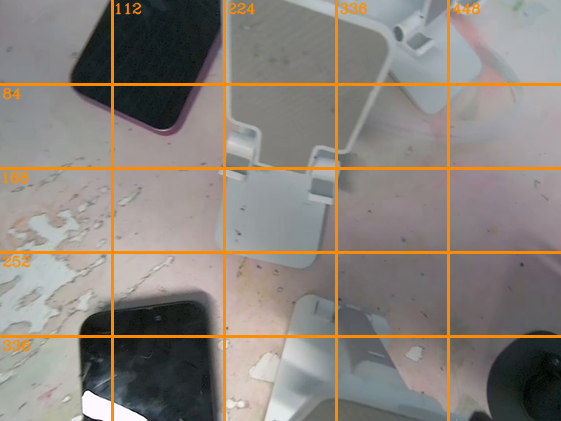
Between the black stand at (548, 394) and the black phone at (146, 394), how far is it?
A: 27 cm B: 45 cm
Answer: A
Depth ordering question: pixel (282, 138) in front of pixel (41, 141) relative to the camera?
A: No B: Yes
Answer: B
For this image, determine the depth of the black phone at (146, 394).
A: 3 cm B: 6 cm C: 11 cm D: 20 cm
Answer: D
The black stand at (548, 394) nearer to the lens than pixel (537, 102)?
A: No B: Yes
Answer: B
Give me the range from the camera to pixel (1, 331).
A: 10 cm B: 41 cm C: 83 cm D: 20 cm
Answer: D
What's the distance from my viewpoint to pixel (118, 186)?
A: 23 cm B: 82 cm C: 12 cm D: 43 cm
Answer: A
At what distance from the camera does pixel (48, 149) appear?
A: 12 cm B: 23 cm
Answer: B
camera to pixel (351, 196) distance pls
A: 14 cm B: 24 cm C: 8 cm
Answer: B
